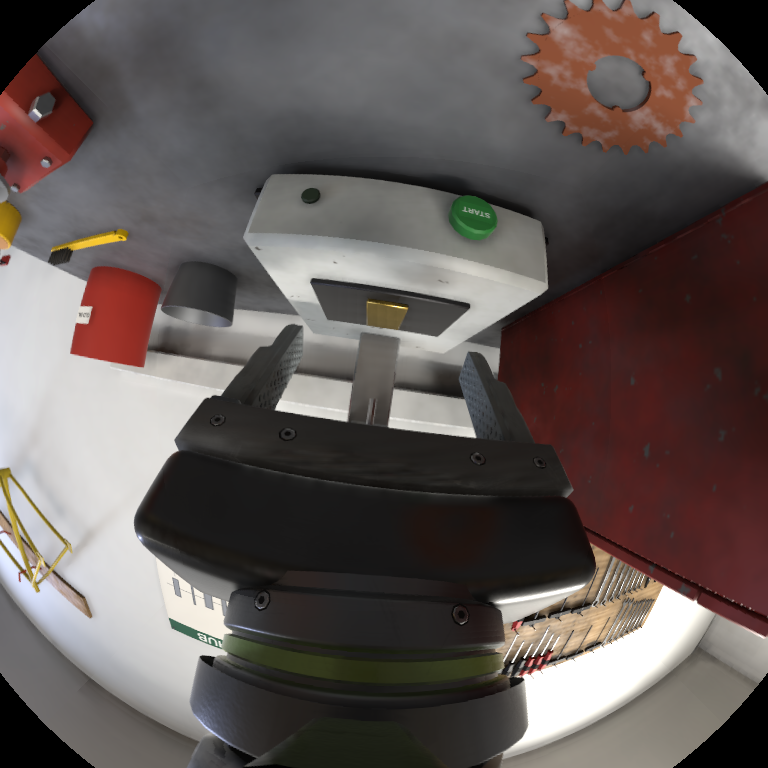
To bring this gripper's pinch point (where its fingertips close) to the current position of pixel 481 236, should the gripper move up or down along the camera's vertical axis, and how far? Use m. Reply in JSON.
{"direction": "up", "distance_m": 0.069}

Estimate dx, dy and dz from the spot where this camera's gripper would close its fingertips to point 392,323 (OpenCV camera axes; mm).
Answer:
(8, -38, 100)

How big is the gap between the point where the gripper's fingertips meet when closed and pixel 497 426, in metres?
0.08

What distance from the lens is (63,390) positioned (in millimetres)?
511

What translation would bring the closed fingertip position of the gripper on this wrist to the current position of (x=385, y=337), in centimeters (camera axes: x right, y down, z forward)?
(0.2, -3.9, 18.8)

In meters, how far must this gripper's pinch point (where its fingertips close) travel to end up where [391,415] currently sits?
0.38

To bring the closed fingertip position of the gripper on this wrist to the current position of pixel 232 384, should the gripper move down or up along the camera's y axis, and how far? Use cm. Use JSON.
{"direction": "down", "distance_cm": 1.8}

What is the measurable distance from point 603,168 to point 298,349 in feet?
0.70

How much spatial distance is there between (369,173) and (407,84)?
0.08 m

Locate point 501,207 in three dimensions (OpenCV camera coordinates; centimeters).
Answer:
(8.1, -12.1, 16.2)

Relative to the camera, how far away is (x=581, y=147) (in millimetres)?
96

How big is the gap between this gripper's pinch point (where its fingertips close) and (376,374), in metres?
0.18

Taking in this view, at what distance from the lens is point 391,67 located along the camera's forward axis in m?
0.08

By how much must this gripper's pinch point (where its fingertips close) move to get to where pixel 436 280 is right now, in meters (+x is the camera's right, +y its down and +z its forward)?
(0.034, -0.049, 0.014)

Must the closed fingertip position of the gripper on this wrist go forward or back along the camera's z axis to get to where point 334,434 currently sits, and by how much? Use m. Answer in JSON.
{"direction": "back", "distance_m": 0.090}

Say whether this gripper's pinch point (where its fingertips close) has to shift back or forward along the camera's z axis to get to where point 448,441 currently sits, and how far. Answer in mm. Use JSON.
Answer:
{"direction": "back", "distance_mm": 85}

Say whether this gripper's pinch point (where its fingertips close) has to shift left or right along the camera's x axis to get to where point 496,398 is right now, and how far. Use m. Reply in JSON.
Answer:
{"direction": "right", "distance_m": 0.050}

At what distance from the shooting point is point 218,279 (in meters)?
0.34

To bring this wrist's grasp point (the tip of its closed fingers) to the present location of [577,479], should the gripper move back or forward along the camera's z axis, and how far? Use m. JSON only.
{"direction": "forward", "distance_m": 0.059}

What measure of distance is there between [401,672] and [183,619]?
3.259 ft
